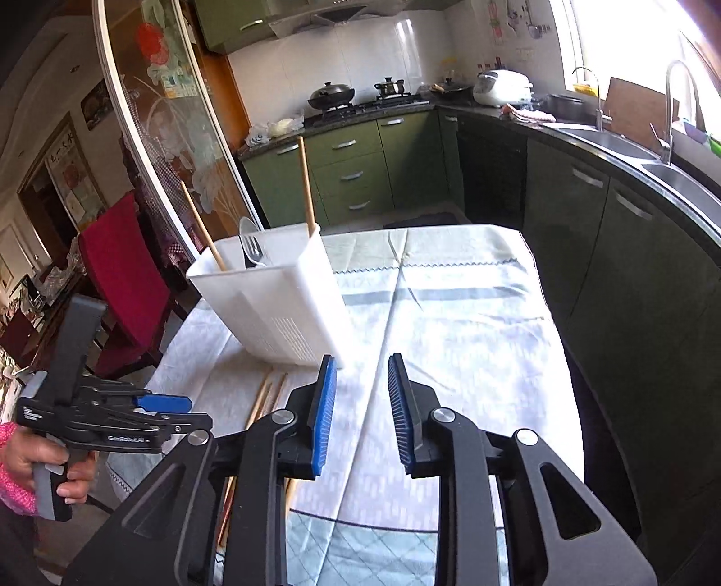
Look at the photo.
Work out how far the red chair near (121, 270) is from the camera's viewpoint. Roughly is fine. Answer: 81 cm
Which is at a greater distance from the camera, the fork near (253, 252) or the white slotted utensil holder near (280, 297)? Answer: the fork
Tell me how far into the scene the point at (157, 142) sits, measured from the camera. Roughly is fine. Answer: 73 cm
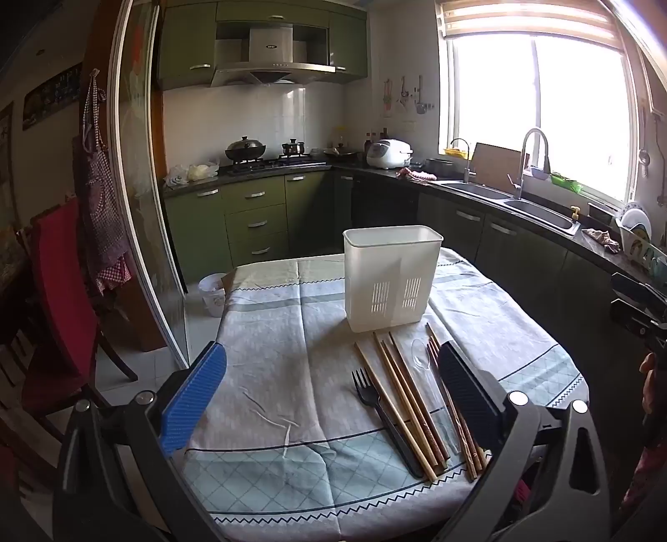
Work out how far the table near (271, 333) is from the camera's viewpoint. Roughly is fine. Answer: 42 cm
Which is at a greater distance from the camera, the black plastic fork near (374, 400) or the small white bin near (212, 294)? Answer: the small white bin
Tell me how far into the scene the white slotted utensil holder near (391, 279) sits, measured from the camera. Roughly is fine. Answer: 37 cm
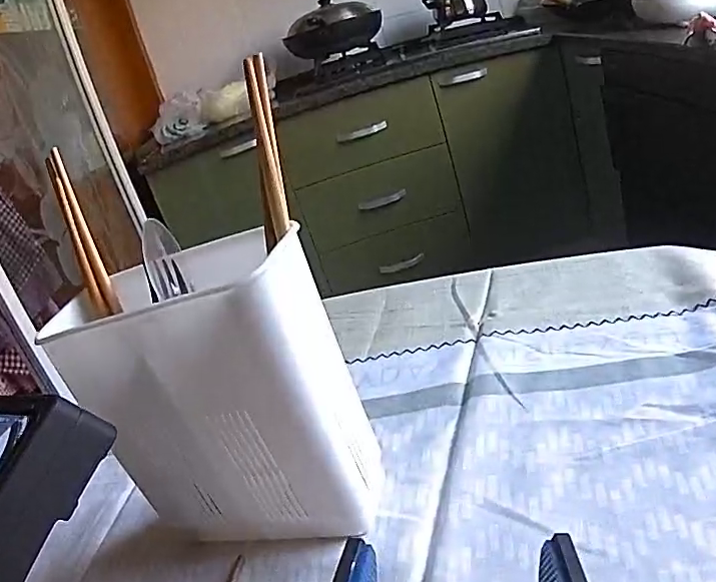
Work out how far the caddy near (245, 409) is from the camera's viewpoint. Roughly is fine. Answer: 28 cm
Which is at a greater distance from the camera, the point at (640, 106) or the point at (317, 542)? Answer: the point at (640, 106)
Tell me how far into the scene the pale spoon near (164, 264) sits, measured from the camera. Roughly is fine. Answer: 32 cm
